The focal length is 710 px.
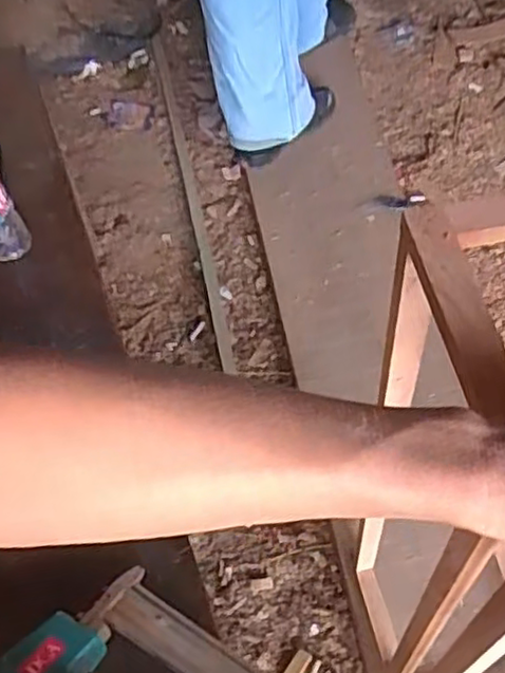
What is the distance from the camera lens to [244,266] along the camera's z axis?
133.2 cm

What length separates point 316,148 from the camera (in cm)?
144.3

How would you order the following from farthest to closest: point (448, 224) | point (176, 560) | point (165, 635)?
point (176, 560)
point (165, 635)
point (448, 224)

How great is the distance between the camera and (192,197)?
4.732 feet

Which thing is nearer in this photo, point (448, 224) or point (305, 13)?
point (448, 224)

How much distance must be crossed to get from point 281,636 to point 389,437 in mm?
776

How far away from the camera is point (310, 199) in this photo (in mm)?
1368

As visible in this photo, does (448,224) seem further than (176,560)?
No

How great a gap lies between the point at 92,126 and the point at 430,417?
138.4cm

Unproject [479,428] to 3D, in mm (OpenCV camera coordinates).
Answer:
(94, 39, 283)

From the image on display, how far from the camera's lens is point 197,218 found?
142.4 cm

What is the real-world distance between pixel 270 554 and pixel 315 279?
490mm

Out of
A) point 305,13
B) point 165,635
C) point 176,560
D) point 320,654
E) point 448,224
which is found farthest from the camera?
point 305,13

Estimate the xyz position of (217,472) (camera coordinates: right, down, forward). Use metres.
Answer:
(-0.011, 0.050, 0.260)

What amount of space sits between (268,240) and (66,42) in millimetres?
662

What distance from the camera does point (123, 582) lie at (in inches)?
24.60

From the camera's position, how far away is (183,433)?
10.20 inches

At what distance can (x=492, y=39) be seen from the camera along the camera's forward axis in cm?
168.2

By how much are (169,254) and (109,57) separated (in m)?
0.548

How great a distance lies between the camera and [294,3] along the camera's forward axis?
53.92 inches

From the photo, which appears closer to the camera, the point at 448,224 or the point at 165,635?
the point at 448,224

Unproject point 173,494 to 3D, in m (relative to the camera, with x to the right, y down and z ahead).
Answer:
(-0.027, 0.058, 0.261)

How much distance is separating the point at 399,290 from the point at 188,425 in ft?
0.752
